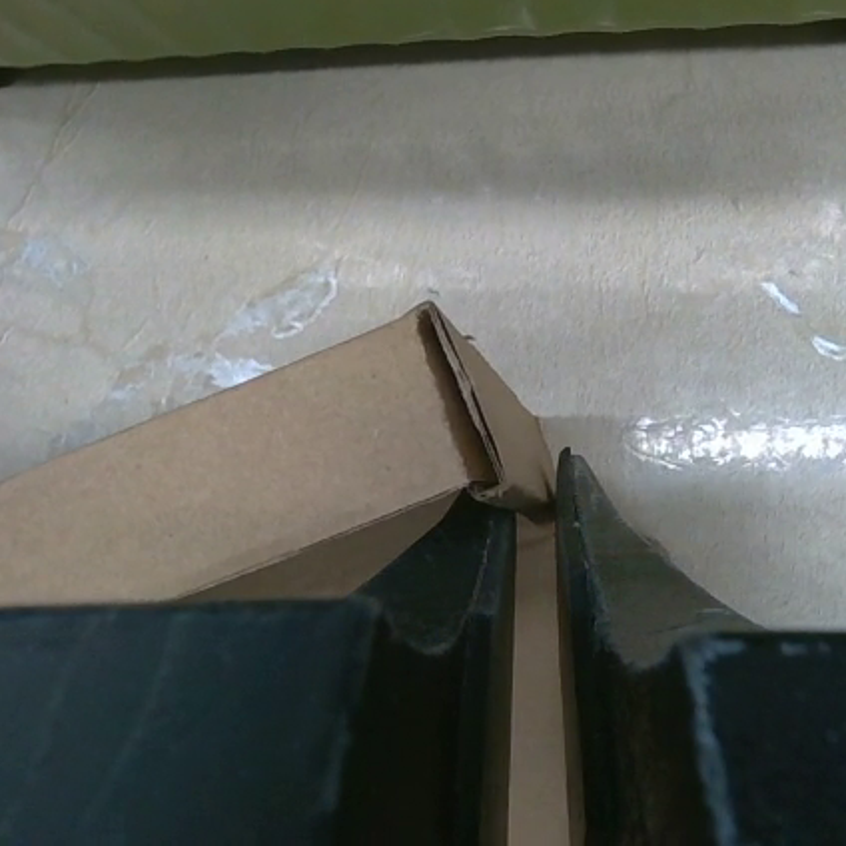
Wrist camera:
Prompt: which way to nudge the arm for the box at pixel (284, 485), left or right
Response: Left for the box at pixel (284, 485).

